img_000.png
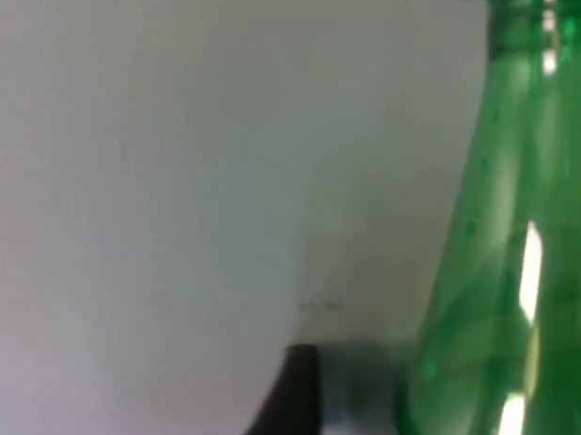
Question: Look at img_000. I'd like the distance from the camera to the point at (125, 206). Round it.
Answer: 11 cm.

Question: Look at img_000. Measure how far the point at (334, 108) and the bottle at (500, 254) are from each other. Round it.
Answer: 4 cm.

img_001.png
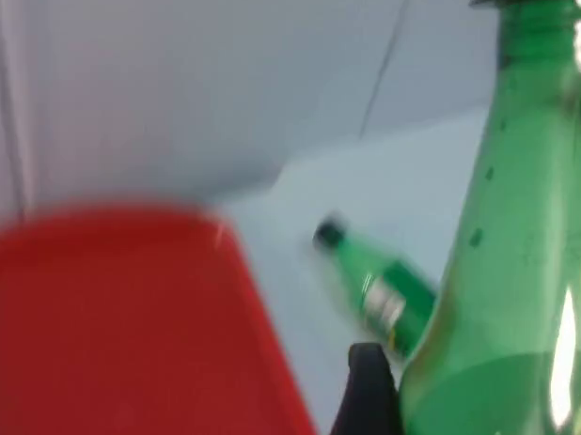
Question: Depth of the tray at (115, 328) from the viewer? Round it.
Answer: 47 cm.

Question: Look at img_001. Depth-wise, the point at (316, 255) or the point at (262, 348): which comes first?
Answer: The point at (262, 348).

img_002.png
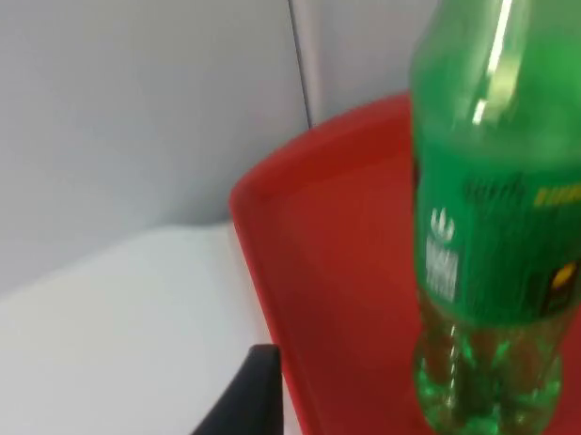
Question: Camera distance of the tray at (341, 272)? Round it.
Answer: 34 cm.

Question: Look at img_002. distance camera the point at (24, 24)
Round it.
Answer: 29 cm.

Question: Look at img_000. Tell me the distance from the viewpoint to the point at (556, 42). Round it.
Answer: 9 cm.

